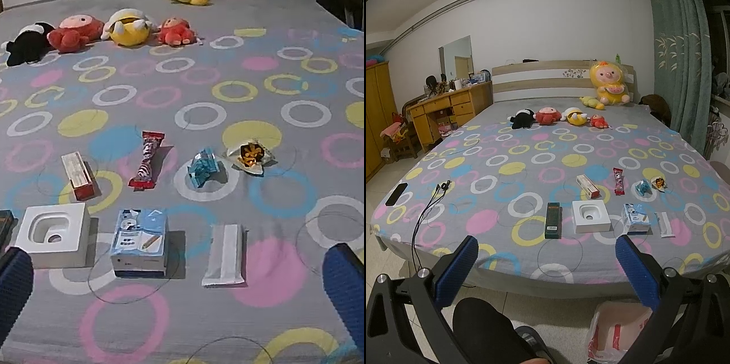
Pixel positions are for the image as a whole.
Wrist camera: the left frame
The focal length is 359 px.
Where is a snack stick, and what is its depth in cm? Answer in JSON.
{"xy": [148, 160], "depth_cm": 57.8}
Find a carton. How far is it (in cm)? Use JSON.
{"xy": [140, 251], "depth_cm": 39.9}
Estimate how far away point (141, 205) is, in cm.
53.0
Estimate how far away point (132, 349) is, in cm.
34.5
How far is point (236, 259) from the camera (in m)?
0.42
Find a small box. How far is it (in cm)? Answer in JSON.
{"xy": [80, 175], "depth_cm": 56.0}
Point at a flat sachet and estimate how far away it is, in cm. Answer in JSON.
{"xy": [226, 254], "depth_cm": 43.1}
